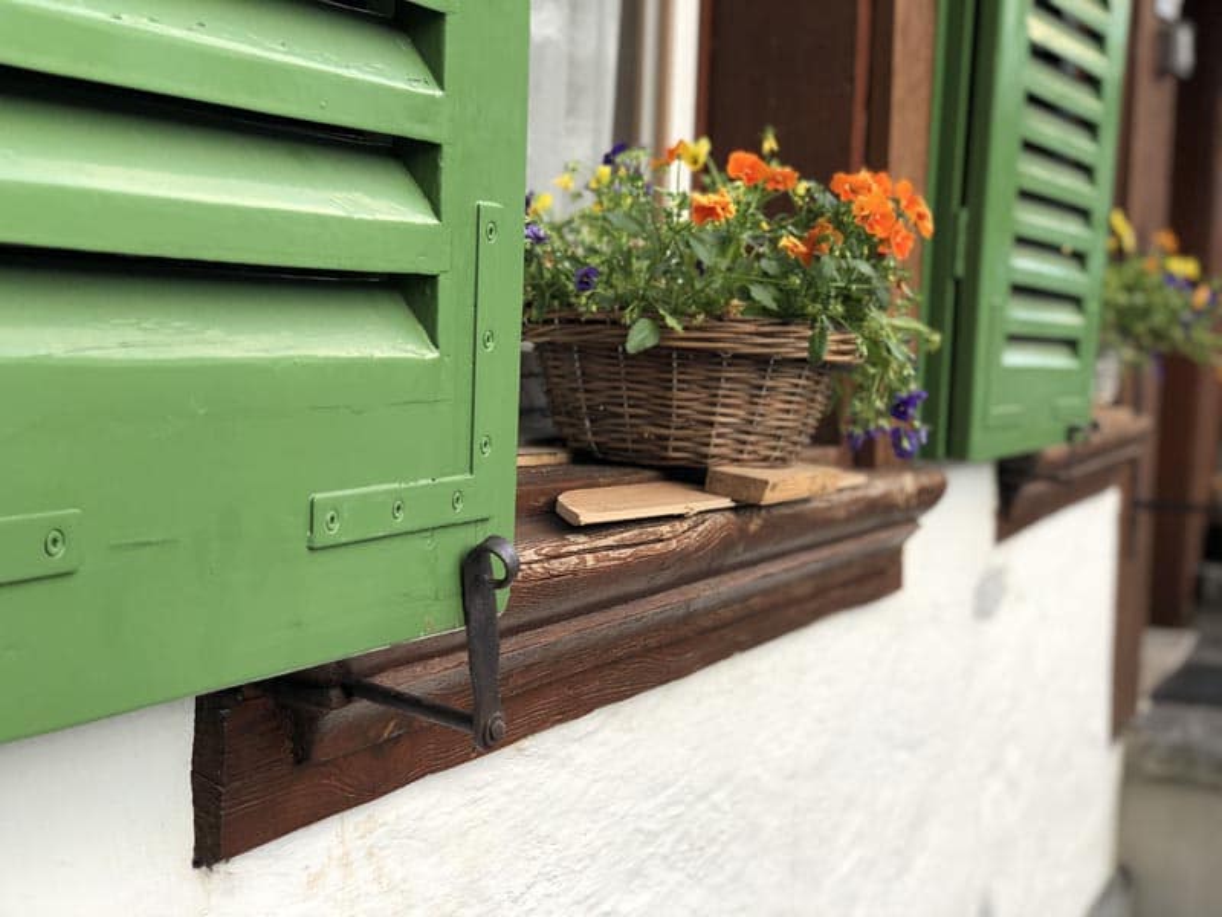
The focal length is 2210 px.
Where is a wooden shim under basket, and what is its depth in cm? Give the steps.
Position in the image: (636, 503)
Edges: (556, 508), (732, 500)
Apparent size = √((732 − 556)² + (508 − 500)²) = 176 px
Actual size ≈ 14.9 cm
Distance = focal length × actual size / apparent size = 2210 × 14.9 / 176 = 187.1 cm
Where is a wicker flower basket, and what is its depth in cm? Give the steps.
Position in the image: (688, 392)
Edges: (547, 388), (828, 392)
Apparent size = √((828 − 547)² + (392 − 388)²) = 281 px
Actual size ≈ 25.2 cm
Distance = focal length × actual size / apparent size = 2210 × 25.2 / 281 = 198.2 cm
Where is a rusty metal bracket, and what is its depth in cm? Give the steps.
Position in the image: (477, 653)
Edges: (439, 723), (507, 541)
Apparent size = √((507 − 439)² + (723 − 541)²) = 194 px
Actual size ≈ 13.4 cm
Distance = focal length × actual size / apparent size = 2210 × 13.4 / 194 = 152.6 cm
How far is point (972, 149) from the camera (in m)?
2.582
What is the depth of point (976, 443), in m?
2.598
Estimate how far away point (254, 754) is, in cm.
154.2
